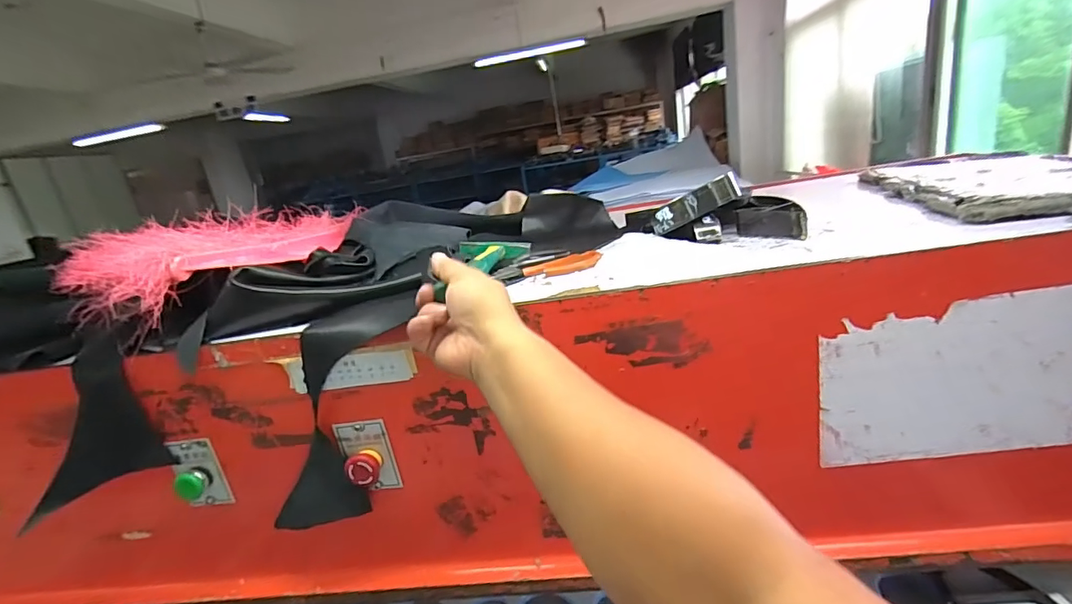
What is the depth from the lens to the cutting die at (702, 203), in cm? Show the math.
Edge pixels: (650, 225), (738, 183)
True size across the view: about 12.0 cm
Size in pixels = sqrt((738 - 650)^2 + (225 - 183)^2) = 98 px
Focal length: about 490 px
Distance from the camera = focal length * true size / size in pixels = 490 * 12.0 / 98 = 60.0 cm
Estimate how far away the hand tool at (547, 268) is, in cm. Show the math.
Edge pixels: (494, 277), (602, 255)
True size across the view: about 13.3 cm
Size in pixels = sqrt((602 - 494)^2 + (277 - 255)^2) = 110 px
Distance from the camera = focal length * true size / size in pixels = 490 * 13.3 / 110 = 59.2 cm
